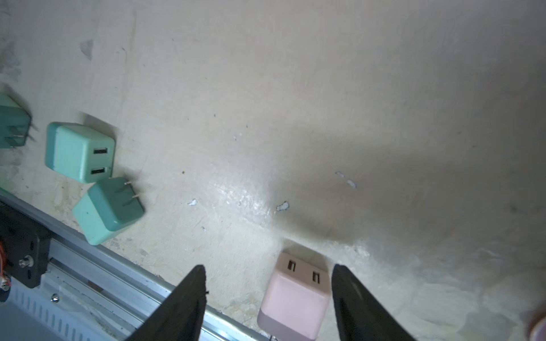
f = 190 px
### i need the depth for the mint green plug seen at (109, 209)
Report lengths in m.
0.160 m

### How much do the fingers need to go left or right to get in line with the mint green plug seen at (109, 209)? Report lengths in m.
left by 0.136 m

